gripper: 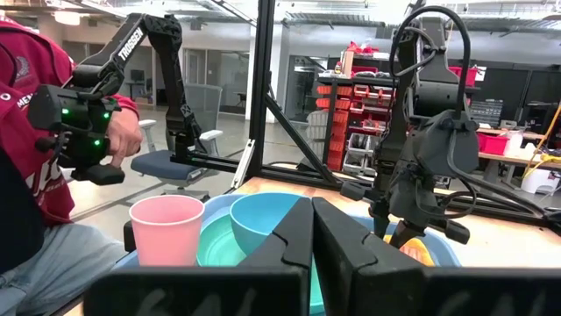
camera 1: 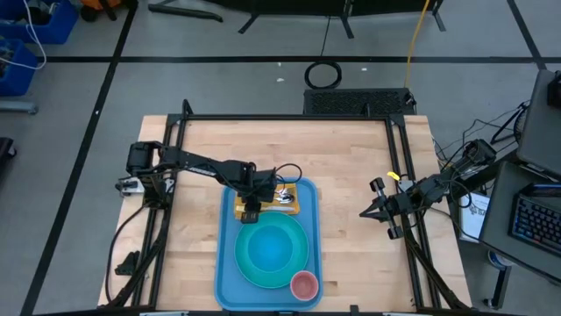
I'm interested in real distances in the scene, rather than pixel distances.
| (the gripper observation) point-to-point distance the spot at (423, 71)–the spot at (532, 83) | 14 feet |
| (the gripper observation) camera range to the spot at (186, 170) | 6 feet |
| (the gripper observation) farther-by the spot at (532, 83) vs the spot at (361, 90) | 4 feet |
